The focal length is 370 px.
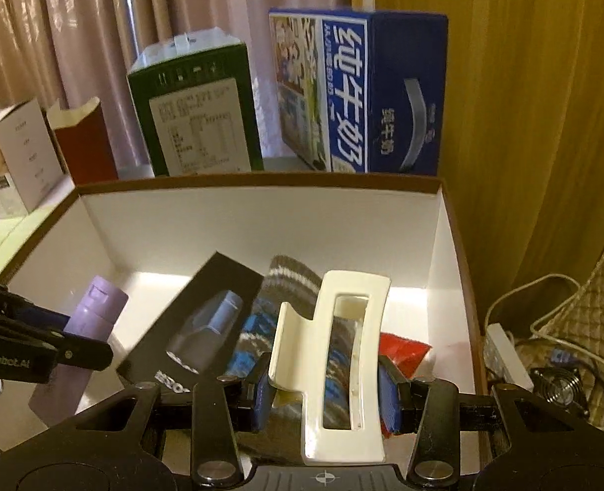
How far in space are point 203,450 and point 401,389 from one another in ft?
0.200

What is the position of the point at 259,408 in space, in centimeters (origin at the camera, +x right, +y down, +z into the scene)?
(-1.3, 4.6, 9.9)

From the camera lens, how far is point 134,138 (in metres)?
1.426

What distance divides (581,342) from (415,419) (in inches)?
26.20

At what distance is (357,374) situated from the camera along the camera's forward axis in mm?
128

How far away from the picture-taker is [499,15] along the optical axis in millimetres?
374

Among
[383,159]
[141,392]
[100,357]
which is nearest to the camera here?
[141,392]

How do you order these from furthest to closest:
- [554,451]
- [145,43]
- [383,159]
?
[145,43] → [383,159] → [554,451]

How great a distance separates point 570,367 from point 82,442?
2.425ft

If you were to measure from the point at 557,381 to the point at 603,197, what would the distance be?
13.69 inches

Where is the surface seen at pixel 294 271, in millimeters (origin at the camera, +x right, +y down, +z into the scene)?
(-6, 19, 269)

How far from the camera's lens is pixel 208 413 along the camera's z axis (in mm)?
77

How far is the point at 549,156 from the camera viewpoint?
19.31 inches

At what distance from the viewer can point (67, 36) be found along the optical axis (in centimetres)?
112.8

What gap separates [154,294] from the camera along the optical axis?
0.359 m

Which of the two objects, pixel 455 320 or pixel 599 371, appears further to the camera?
pixel 599 371

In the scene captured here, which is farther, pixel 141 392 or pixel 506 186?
pixel 506 186

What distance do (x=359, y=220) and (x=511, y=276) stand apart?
1.727 feet

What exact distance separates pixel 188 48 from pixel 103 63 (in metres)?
1.218

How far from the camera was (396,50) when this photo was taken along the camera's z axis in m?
0.292

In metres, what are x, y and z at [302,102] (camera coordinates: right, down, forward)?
(0.000, -0.188, 0.465)

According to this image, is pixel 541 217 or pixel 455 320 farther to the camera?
pixel 541 217

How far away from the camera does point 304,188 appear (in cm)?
28.1
